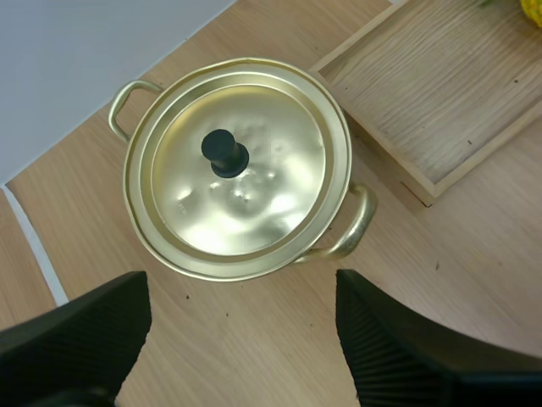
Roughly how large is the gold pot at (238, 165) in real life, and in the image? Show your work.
Real span ≈ 16.7 cm
Opposite edges: (124, 194), (350, 145)
Span in the image = √((350 - 124)² + (194 - 145)²) = 231 px
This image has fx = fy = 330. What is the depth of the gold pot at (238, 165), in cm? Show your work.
Depth = focal length × real span / span in the image = 330 × 16.7 / 231 = 23.9 cm
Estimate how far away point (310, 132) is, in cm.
23.3
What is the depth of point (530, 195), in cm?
25.8
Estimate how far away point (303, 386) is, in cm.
25.3
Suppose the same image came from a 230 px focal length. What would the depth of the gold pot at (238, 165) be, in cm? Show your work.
Depth = focal length × real span / span in the image = 230 × 16.7 / 231 = 16.6 cm
